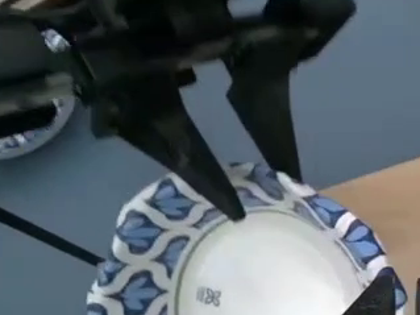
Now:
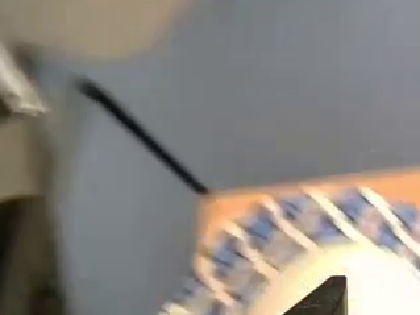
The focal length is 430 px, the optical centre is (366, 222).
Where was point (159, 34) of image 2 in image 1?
hidden
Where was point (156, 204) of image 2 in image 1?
[35, 285]
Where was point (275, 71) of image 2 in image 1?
hidden
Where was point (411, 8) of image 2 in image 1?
hidden
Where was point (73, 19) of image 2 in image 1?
out of view
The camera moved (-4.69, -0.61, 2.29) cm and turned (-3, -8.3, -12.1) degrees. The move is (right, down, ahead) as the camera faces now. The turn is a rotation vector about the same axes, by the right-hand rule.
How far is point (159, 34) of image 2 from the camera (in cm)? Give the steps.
Same point in image 1: hidden, so can't triangulate
Depth ≈ 51.6 cm
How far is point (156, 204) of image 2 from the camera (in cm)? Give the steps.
Same point in image 1: (35, 285)
Lens distortion: too large to triangulate
Depth ≈ 41.1 cm
